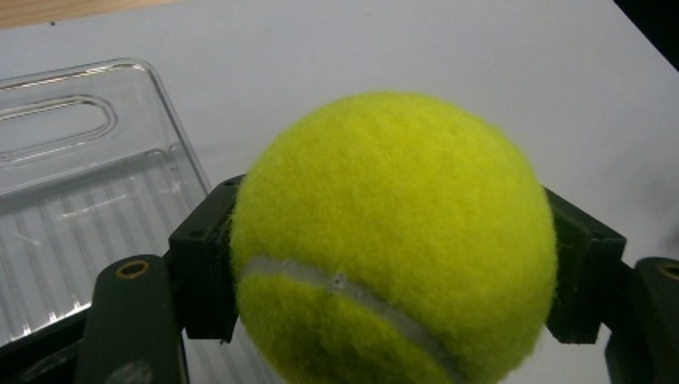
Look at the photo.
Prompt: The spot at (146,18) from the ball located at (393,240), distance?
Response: ~27.8 centimetres.

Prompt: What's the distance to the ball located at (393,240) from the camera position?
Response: ~5.0 centimetres.

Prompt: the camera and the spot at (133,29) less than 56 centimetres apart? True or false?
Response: True.

